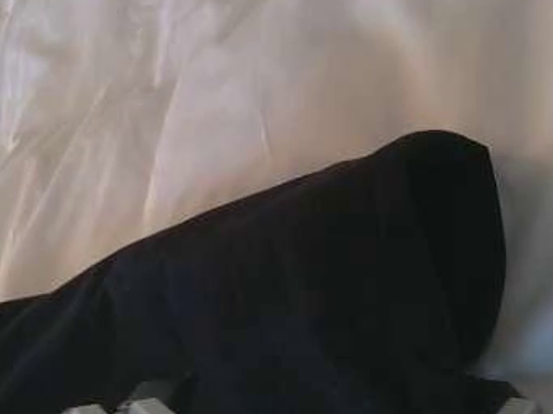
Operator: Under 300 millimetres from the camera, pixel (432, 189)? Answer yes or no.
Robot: Yes.
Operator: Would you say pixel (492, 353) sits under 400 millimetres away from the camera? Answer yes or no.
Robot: Yes.
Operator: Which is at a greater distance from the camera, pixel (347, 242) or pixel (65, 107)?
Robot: Pixel (65, 107) is further.
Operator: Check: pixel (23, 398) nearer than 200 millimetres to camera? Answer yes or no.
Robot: No.
